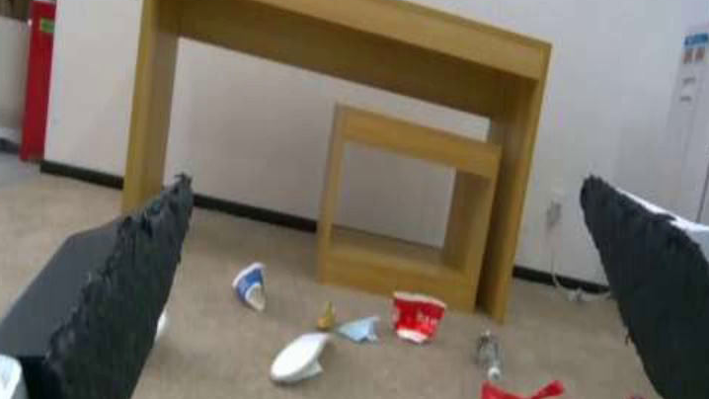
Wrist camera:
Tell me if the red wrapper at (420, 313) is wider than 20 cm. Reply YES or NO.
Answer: NO.
